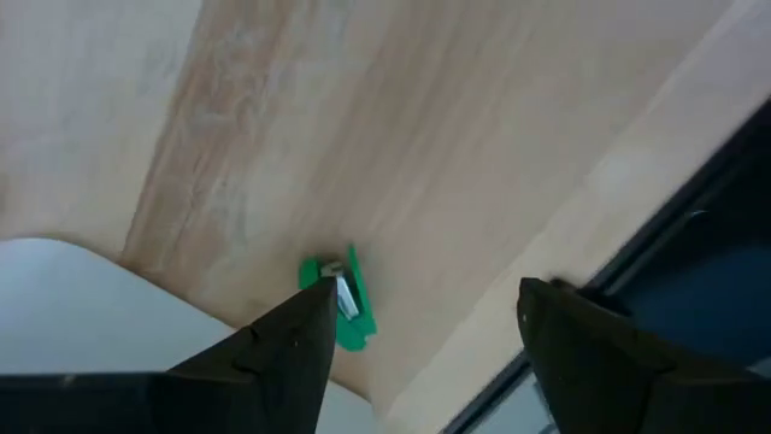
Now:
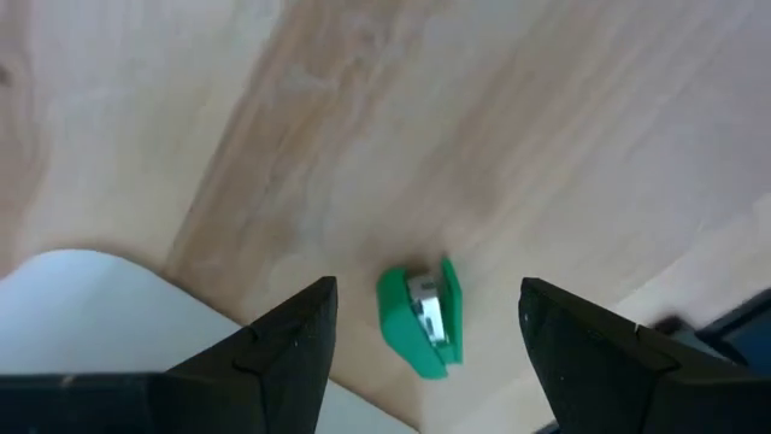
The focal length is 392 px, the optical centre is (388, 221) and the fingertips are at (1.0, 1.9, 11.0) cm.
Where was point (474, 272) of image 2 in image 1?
[375, 254]
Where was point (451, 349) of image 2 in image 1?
[365, 322]
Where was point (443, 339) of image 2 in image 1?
[357, 313]
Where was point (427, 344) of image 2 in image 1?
[344, 319]
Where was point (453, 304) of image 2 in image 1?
[358, 281]
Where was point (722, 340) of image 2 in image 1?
[606, 295]
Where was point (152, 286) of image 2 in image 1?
[109, 272]
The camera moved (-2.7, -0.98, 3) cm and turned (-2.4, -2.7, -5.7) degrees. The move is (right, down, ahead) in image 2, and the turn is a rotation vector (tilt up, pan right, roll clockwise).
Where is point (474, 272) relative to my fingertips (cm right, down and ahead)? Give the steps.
In image 1: (375, 254)
Lens distortion: small
With the camera's turn undone = (375, 254) rotated by (2.4, 2.7, 5.7) degrees = (391, 237)
Parallax in x = 391 - 474 = -83 px
Pixels from centre = 391 - 388 = 3 px
Depth = (focal length · move right - pixels from centre · move ahead) / parallax = (392 · (-2.7) - 3 · 3) / (-83) = (-1058.4 - 9) / (-83) = -1067.4 / (-83) = 12.9 cm
Right of the camera = (x - centre x) · depth / focal length = (474 - 388) · 12.9 / 392 = 2.8 cm
Down from the camera = (y - centre y) · depth / focal length = (272 - 221) · 12.9 / 392 = 1.7 cm
From the fingertips = (right, down, depth) - fingertips = (2.8, 1.7, 12.9) - (1.0, 1.9, 11.0) = (1.8, -0.2, 1.9) cm
Between the fingers? no
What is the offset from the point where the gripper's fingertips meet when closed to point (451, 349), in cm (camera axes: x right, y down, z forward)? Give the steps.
In image 1: (365, 322)
Lens distortion: small
With the camera's turn undone = (365, 322) rotated by (2.4, 2.7, 5.7) degrees = (375, 303)
Parallax in x = 375 - 451 = -76 px
Pixels from centre = 375 - 388 = -13 px
Depth = (focal length · move right - pixels from centre · move ahead) / parallax = (392 · (-2.7) - (-13) · 3) / (-76) = (-1058.4 - (-39)) / (-76) = -1019.4 / (-76) = 13.4 cm
Right of the camera = (x - centre x) · depth / focal length = (451 - 388) · 13.4 / 392 = 2.2 cm
Down from the camera = (y - centre y) · depth / focal length = (349 - 221) · 13.4 / 392 = 4.4 cm
From the fingertips = (right, down, depth) - fingertips = (2.2, 4.4, 13.4) - (1.0, 1.9, 11.0) = (1.2, 2.5, 2.4) cm
Between the fingers? no
